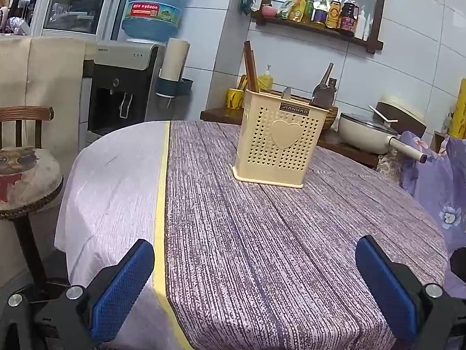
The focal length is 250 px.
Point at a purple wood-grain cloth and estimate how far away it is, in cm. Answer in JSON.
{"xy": [267, 293], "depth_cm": 21.0}
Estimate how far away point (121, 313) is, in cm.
7.3
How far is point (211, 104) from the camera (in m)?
1.17
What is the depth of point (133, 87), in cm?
85.7
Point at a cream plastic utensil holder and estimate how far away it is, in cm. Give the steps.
Location: (280, 131)
Edges: (272, 184), (286, 99)
Span in the image = √((286 - 272)² + (184 - 99)²) = 86 px
Real span ≈ 15.5 cm
Distance from the camera = focal length · real span / span in the image = 250 · 15.5 / 86 = 45.1 cm
